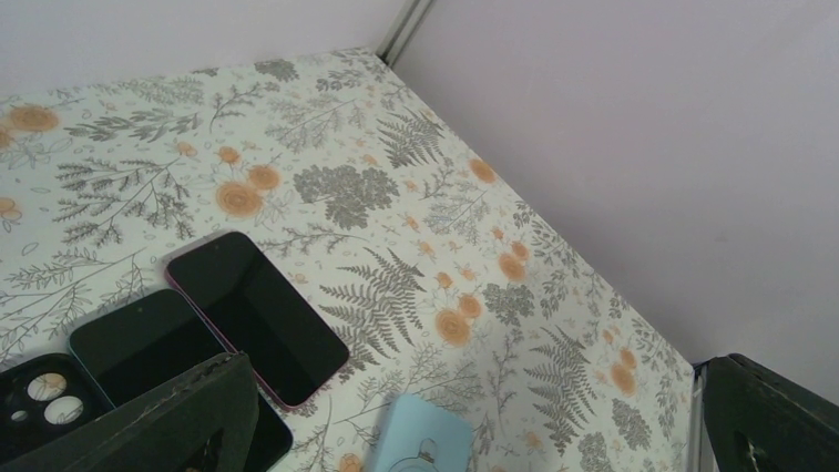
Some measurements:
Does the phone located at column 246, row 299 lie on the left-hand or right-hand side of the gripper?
Left, I think.

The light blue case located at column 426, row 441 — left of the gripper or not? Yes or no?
yes

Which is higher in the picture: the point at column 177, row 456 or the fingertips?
In the picture, the fingertips appear higher than the point at column 177, row 456.

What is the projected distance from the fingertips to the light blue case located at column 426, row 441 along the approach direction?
About 19cm along the axis.

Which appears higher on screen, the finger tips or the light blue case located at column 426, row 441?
In the photo, the finger tips appear higher than the light blue case located at column 426, row 441.

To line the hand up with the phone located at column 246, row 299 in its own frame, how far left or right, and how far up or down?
The gripper should go 18cm to the left and 15cm down.

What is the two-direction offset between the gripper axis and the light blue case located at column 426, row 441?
Shift 4cm to the left and 26cm down.

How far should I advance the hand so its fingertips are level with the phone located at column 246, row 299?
Still 23cm.

